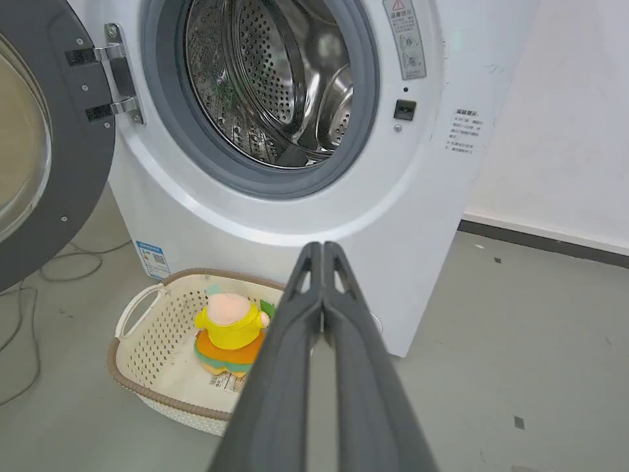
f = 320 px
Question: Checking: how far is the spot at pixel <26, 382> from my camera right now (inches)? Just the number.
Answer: 22.3

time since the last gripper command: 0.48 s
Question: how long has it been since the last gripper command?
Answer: it has been 0.48 s since the last gripper command.

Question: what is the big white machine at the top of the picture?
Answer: it's a front-loading washing machine with its door open.

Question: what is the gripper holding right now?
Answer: nothing, it's empty

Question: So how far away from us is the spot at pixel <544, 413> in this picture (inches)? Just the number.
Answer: 22.0

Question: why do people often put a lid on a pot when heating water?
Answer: a lid keeps the heat in so the water boils faster.

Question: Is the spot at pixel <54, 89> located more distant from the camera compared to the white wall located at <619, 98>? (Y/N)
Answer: N

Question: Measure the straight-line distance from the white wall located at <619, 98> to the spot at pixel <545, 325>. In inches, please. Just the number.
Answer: 20.5

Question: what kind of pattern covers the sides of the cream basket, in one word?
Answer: holes

